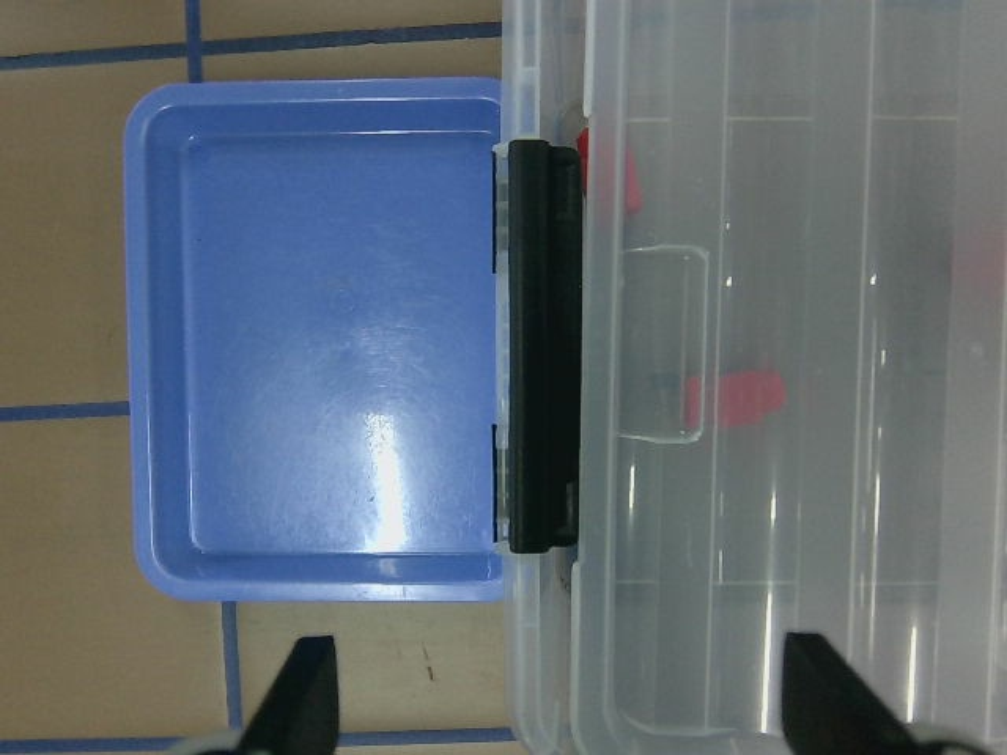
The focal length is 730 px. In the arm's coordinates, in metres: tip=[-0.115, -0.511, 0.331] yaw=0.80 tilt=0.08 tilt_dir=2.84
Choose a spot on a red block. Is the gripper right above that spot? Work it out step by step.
Red block: pixel (737, 397)
Where the gripper would land: (549, 498)
Gap right in the image ~ 0.084 m
Gap up in the image ~ 0.044 m
Image right, in the arm's axes = (cos(yaw), sin(yaw)) = (cos(0.80), sin(0.80)) = (0.697, 0.717)
Image up, in the arm's axes = (-sin(yaw), cos(yaw)) = (-0.717, 0.697)
Move = gap right * image right + gap up * image up = 0.084 * (0.697, 0.717) + 0.044 * (-0.717, 0.697) = (0.027, 0.091) m
Target = tip + move = (-0.115, -0.511) + (0.027, 0.091) = (-0.088, -0.420) m
Length of the move = sqrt(0.027**2 + 0.091**2) = 0.095 m
Lined up (within 0.02 m)? 0.095 >= 0.02, so no
